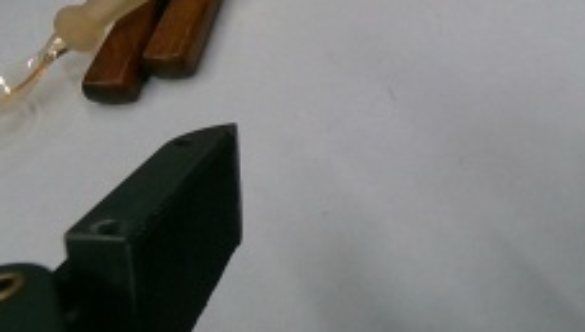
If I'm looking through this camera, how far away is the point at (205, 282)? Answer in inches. Looking through the camera, the point at (205, 282) is about 3.3 in away.
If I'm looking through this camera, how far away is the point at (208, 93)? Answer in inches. Looking through the camera, the point at (208, 93) is about 7.2 in away.
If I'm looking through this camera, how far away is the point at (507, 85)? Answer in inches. Looking through the camera, the point at (507, 85) is about 6.1 in away.
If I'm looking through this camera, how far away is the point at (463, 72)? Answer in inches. Looking through the camera, the point at (463, 72) is about 6.3 in away.
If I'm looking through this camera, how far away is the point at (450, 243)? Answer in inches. Looking through the camera, the point at (450, 243) is about 5.2 in away.
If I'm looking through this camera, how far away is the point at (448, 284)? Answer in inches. Looking through the camera, the point at (448, 284) is about 5.0 in away.
